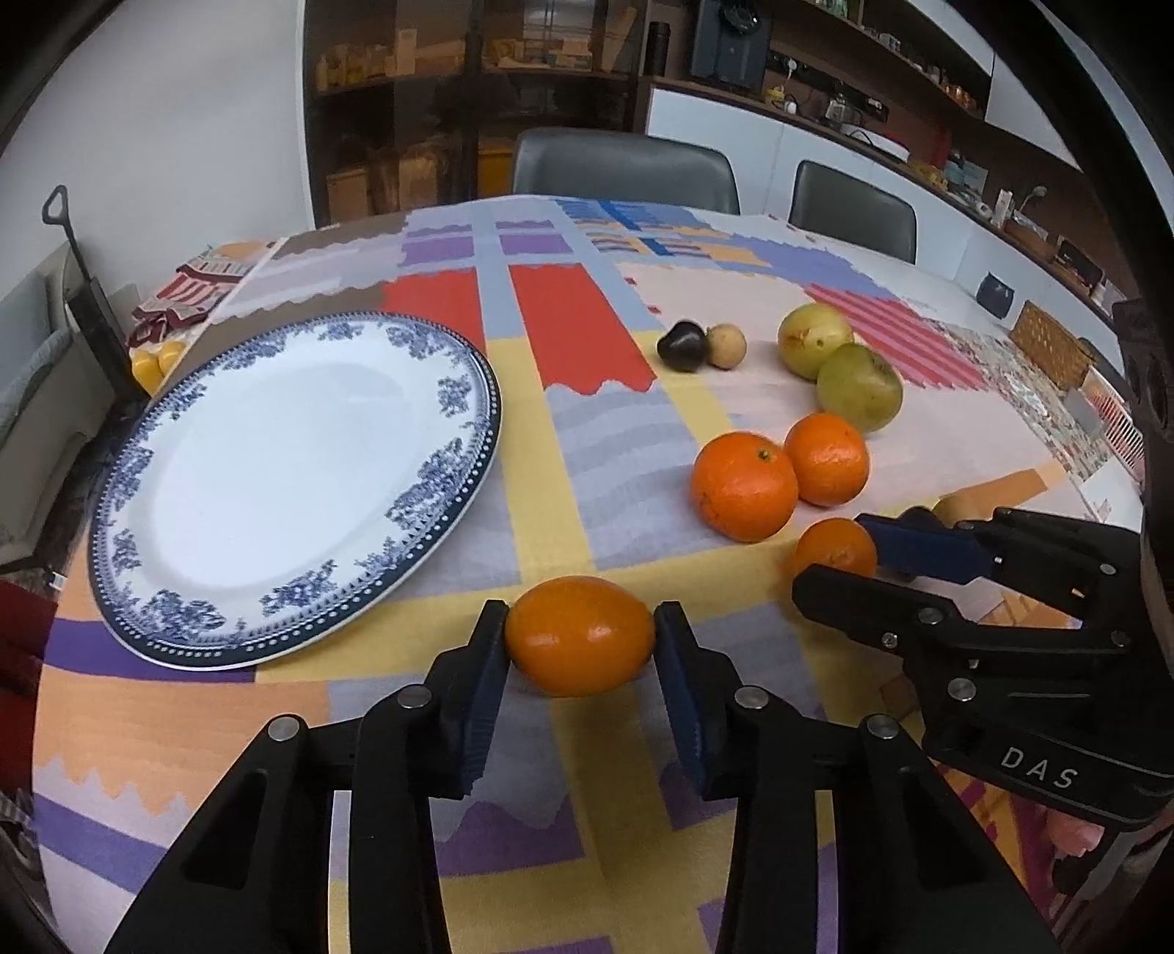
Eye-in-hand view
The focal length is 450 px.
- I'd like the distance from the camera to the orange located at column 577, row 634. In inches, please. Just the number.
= 4.1
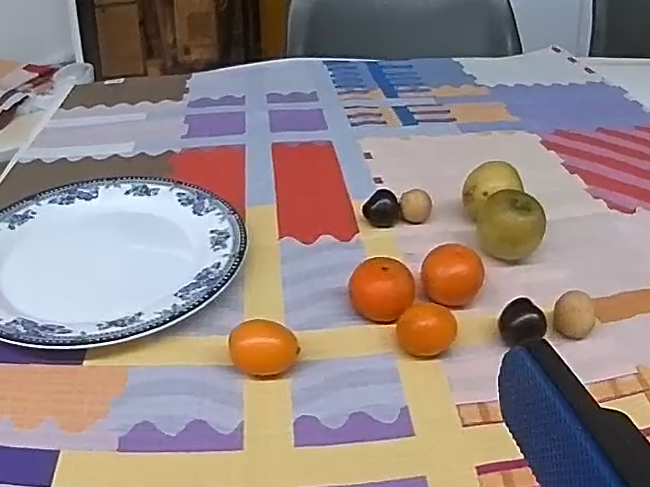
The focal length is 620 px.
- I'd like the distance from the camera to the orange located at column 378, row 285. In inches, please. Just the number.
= 13.9
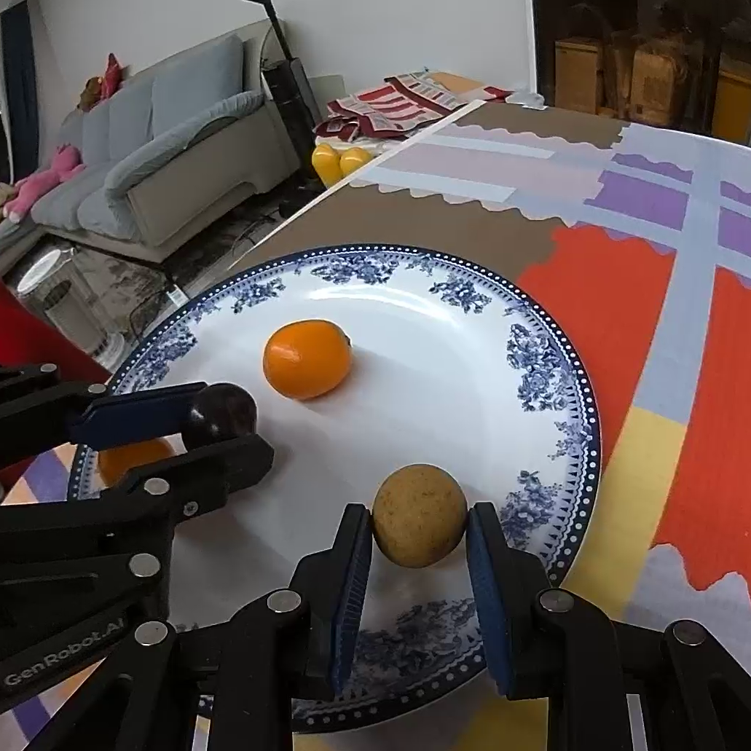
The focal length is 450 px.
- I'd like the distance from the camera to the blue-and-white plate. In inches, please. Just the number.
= 6.8
